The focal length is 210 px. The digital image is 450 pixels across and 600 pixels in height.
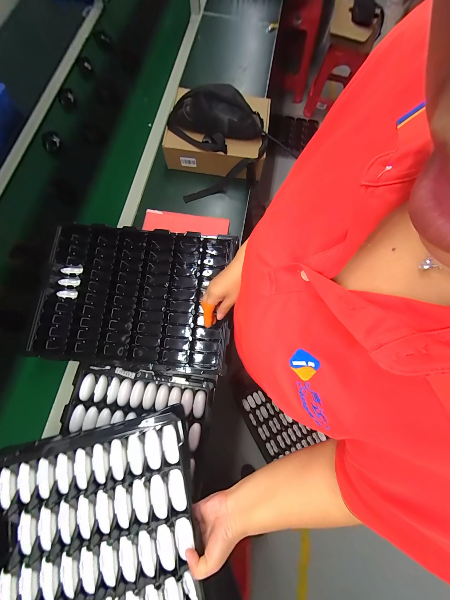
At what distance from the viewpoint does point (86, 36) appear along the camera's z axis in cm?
89.8

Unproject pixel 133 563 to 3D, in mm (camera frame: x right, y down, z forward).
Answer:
(-148, 427, 344)

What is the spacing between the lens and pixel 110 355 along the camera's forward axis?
527mm

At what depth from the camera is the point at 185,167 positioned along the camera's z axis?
0.720 metres

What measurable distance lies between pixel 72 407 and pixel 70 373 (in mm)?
79

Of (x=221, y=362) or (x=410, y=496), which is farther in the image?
(x=221, y=362)

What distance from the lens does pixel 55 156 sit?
73.7 cm

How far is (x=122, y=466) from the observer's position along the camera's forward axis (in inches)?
14.63

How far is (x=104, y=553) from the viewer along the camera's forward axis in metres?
0.342

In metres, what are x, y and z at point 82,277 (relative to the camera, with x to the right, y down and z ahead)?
(-0.351, -0.056, 0.523)

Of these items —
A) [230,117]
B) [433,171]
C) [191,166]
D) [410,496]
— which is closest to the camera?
[433,171]

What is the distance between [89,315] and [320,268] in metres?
0.552

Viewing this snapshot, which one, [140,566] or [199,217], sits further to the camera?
[199,217]

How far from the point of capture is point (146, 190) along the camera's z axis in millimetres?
731

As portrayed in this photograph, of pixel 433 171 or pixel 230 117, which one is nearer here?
pixel 433 171

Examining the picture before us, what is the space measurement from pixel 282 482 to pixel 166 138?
905 millimetres

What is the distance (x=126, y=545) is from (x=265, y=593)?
1.680 meters

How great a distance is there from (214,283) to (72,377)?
0.417m

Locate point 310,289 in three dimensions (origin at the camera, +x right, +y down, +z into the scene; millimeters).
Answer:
(80, -10, 198)

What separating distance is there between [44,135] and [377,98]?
0.975m

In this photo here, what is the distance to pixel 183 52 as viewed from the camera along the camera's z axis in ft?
2.922

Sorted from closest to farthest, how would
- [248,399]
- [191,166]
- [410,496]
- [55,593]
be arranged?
[410,496] < [55,593] < [191,166] < [248,399]

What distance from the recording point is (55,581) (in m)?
0.334
